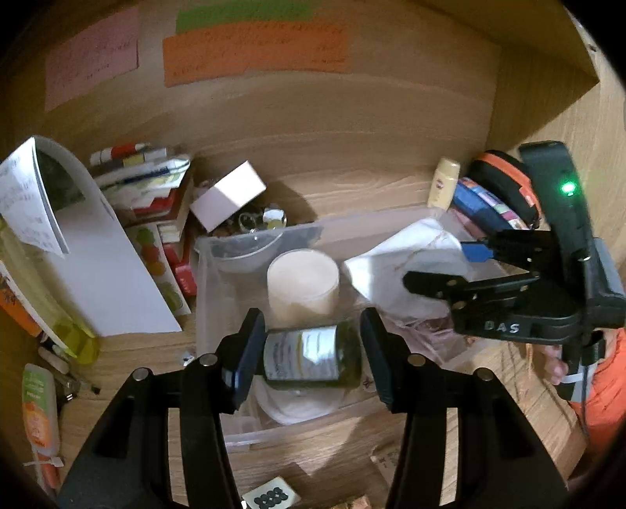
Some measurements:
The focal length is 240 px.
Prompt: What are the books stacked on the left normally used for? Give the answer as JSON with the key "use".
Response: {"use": "reading"}

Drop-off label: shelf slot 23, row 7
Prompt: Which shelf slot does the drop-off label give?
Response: The label gives shelf slot 23.

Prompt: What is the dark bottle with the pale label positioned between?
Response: The bottle is between the two black gripper jaws.

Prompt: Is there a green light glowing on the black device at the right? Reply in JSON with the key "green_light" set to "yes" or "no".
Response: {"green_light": "yes"}

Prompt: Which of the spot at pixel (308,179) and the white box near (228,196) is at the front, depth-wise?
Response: The white box near (228,196).

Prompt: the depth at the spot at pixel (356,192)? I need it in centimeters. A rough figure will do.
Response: Around 34 cm.

